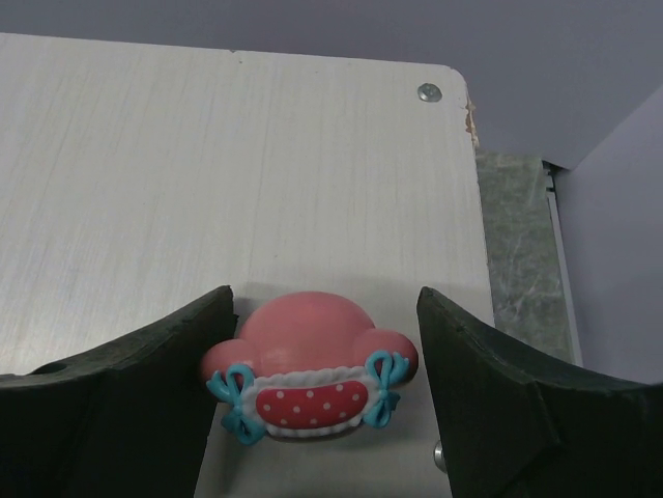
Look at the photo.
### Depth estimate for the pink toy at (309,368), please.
It's roughly 9.5 centimeters from the lens.

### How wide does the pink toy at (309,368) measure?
Probably around 3.7 centimeters.

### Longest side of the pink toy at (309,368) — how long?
My estimate is 5.3 centimeters.

